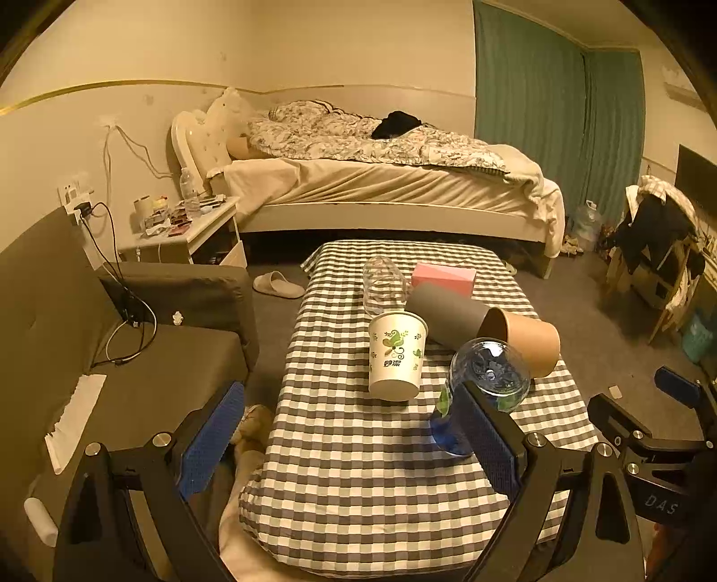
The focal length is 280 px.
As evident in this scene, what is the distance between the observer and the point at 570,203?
8.030 ft

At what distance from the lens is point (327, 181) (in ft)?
4.002

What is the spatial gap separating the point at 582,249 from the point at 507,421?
2663mm

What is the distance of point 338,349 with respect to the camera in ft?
1.173

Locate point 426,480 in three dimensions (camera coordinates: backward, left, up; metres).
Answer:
(-0.219, -0.074, -0.166)

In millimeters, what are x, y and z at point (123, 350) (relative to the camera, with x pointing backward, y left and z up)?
(-596, 653, -129)

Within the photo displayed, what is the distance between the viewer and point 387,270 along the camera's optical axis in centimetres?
50.9

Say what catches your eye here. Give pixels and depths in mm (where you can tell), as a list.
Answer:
- clear blue cup (486, 380)
- bed (381, 192): 1237 mm
- checked table (358, 470): 231 mm
- cluttered nightstand (188, 224): 888 mm
- dark sofa (168, 380): 540 mm

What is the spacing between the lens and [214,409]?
87 millimetres

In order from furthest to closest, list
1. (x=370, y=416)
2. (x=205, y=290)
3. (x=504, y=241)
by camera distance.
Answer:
(x=504, y=241) > (x=205, y=290) > (x=370, y=416)

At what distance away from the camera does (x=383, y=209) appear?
126.9 centimetres

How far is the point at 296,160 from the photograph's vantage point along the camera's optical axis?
4.047ft

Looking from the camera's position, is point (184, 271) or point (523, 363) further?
point (184, 271)

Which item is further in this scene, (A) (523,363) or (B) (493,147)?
(B) (493,147)

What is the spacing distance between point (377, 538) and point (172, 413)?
506mm

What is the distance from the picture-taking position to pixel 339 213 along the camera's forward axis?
4.223 ft

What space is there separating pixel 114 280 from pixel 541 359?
1.035 meters

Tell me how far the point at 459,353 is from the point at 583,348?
132.7cm
